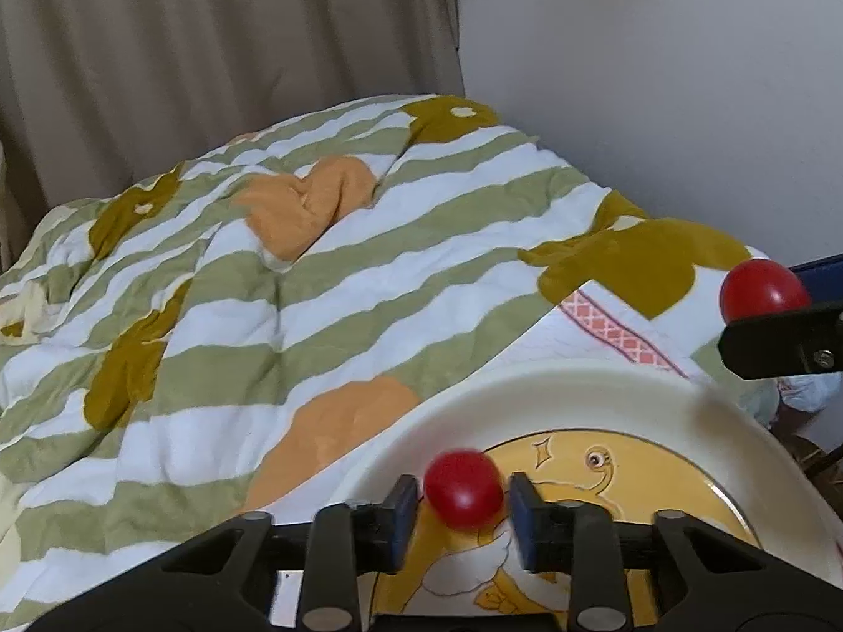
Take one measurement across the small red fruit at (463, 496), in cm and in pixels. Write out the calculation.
Real size ≈ 2.9 cm
Endpoints: (463, 449), (463, 532)
Apparent size = 532 − 449 = 83 px
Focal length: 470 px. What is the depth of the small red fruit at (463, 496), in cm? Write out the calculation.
Distance from the camera = focal length × real size / apparent size = 470 × 2.9 / 83 = 16.4 cm
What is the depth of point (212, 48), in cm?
73.5
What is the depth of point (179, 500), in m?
0.36
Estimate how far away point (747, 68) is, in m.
0.44
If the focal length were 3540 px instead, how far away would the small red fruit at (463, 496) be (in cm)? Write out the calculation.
Distance from the camera = focal length × real size / apparent size = 3540 × 2.9 / 83 = 123.7 cm
